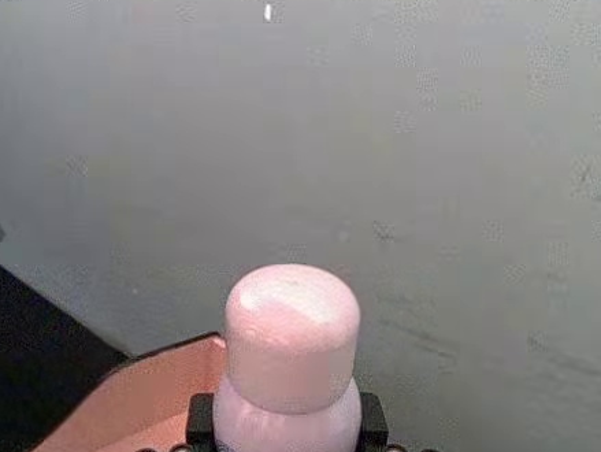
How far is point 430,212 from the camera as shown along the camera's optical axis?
13.99 inches

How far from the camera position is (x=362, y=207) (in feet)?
1.26

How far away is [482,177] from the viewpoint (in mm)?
332

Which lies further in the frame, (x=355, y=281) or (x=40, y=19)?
(x=40, y=19)

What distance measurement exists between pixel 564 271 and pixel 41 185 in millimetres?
585

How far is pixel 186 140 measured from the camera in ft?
1.58

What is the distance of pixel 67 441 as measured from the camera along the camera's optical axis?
303 millimetres

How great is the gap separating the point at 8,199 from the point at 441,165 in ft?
2.00

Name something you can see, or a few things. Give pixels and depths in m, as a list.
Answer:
- bottle [286,393]: 0.128 m

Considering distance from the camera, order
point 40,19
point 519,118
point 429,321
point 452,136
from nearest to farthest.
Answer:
1. point 519,118
2. point 452,136
3. point 429,321
4. point 40,19

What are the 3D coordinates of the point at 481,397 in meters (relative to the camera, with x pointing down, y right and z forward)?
(0.111, 0.116, 0.353)

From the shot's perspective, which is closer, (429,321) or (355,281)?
(429,321)

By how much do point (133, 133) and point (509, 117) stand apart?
35.4 cm

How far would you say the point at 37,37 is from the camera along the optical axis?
1.982ft

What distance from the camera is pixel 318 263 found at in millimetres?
415

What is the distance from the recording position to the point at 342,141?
0.39m

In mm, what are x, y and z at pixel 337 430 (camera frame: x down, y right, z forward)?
(52, 9, 137)

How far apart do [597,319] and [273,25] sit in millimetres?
290
